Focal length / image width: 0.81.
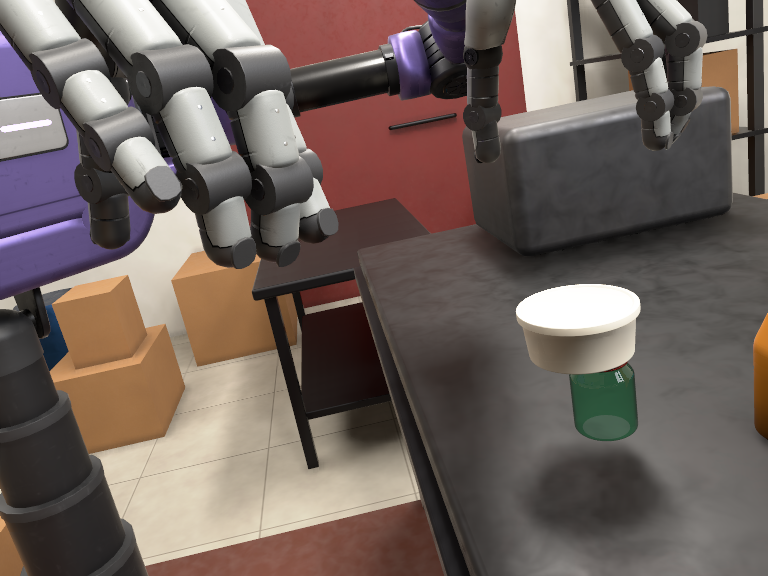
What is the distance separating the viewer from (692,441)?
655mm

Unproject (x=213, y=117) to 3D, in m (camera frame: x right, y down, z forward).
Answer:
(-0.076, -0.076, 0.280)

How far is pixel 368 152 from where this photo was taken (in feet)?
12.562

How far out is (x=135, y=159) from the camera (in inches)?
10.45

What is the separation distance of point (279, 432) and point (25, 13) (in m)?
2.408

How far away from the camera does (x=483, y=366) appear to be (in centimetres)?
91.2

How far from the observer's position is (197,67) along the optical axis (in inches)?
10.86

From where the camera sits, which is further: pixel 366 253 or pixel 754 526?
pixel 366 253

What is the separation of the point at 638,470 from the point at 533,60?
360.1cm

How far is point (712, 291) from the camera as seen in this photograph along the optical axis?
101.3 centimetres

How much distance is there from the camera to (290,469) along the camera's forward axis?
2275 millimetres

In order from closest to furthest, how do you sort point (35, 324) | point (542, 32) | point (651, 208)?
point (35, 324)
point (651, 208)
point (542, 32)

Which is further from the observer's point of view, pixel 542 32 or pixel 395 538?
pixel 542 32

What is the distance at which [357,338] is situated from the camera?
2.796m

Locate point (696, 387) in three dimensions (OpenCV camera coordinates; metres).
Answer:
(0.373, 0.119, 0.752)

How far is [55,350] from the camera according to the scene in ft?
11.179

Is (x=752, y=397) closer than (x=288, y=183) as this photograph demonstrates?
No

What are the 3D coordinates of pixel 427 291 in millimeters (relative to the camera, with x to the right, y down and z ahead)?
(89, 7, 1286)

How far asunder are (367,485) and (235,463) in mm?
587

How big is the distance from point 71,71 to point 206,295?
3.162 metres

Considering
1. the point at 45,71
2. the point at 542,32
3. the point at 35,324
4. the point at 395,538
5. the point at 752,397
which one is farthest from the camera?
the point at 542,32

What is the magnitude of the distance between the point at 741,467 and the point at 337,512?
156.3 cm

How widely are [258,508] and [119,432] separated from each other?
3.051 feet
